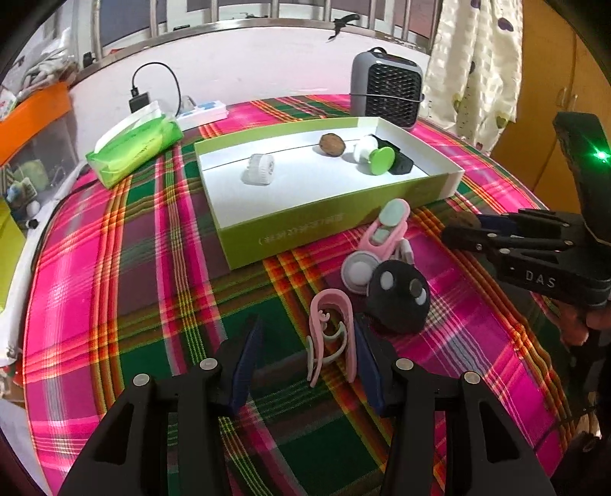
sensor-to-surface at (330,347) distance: 12 centimetres
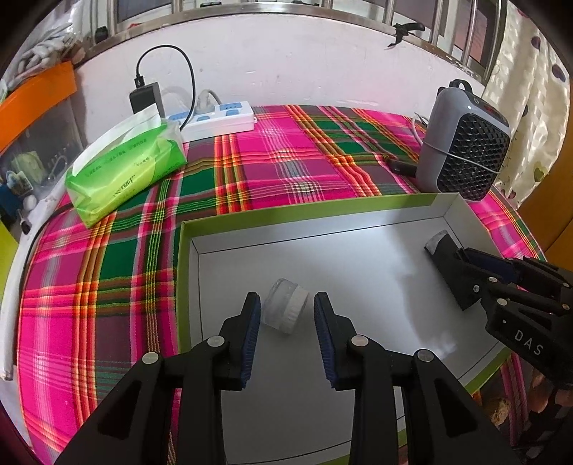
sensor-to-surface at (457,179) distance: 18 centimetres
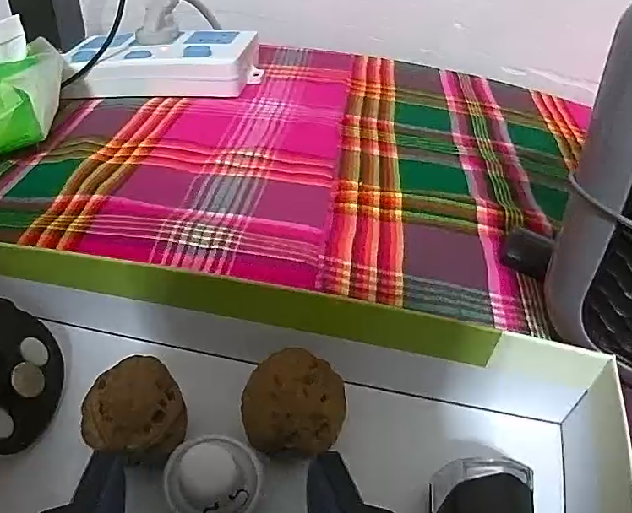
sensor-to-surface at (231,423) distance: 14 centimetres
